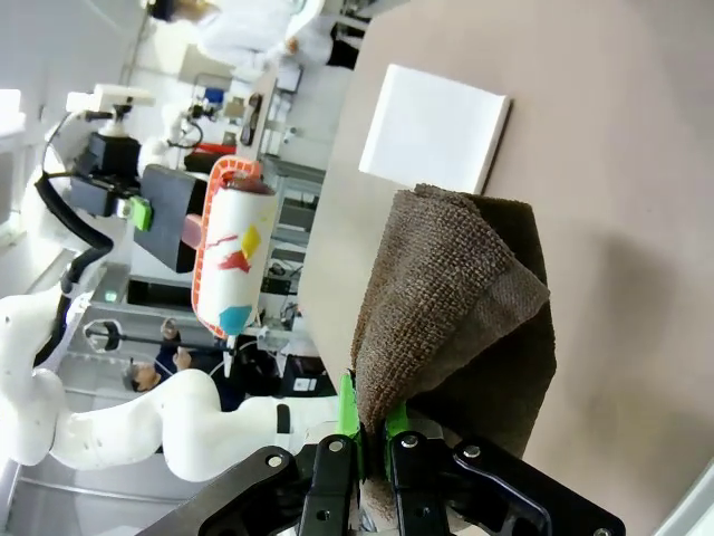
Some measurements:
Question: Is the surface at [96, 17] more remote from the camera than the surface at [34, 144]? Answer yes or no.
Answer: yes

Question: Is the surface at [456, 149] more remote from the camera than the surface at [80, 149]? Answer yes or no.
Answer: no

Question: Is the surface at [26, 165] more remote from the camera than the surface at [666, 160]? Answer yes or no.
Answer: yes

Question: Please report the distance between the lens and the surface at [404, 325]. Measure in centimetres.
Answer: 11.2

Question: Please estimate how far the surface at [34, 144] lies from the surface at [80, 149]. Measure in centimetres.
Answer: 306.2

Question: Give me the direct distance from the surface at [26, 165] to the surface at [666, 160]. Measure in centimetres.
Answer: 353.2

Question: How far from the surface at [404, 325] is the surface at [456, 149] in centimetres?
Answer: 27.4

